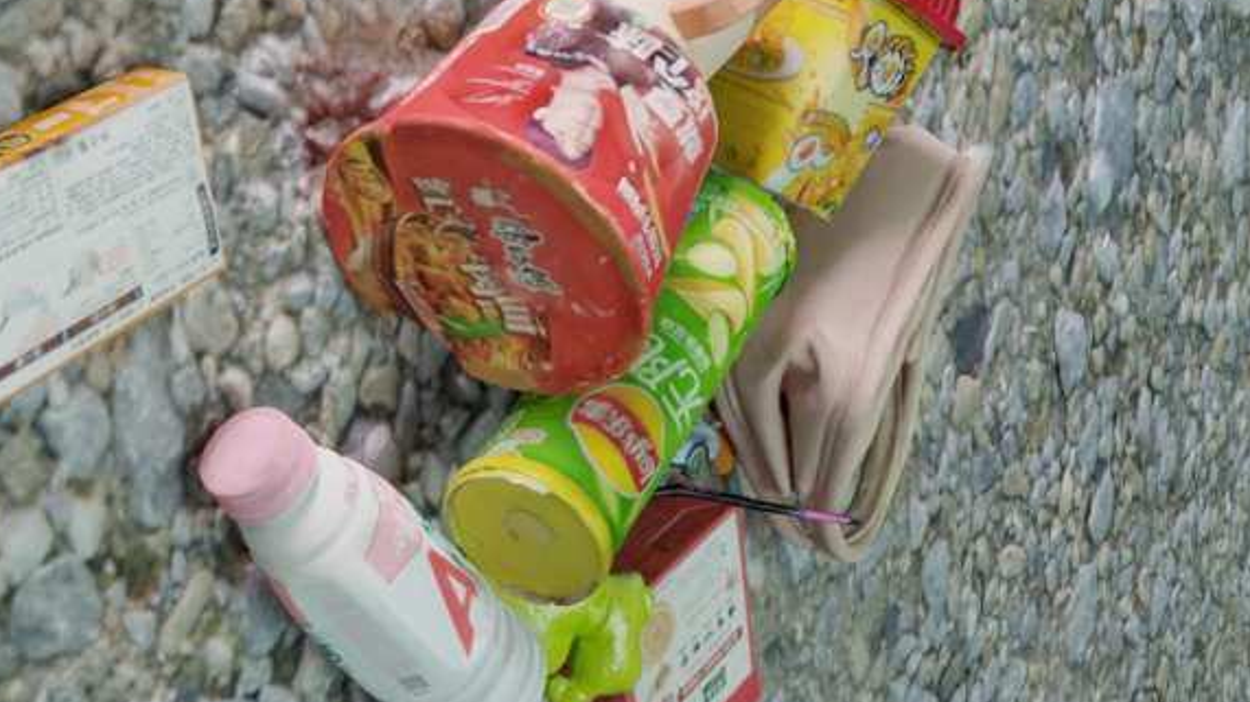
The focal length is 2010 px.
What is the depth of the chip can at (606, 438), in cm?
85.4
